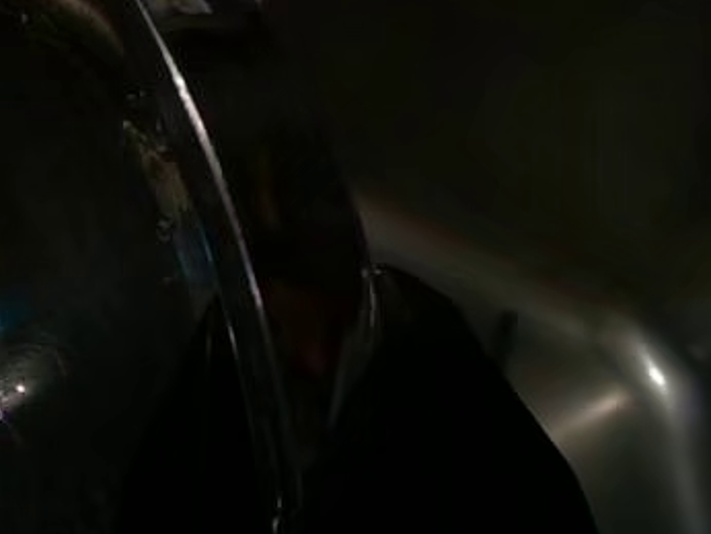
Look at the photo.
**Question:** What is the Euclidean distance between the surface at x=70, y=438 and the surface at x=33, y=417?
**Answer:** ~8 mm

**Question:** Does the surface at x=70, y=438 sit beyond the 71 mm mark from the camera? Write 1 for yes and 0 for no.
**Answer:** 1

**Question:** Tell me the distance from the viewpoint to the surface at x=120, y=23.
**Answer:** ~63 mm

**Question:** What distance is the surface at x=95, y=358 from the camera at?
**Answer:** ~118 mm

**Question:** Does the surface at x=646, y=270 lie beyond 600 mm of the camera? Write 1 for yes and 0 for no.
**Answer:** 0

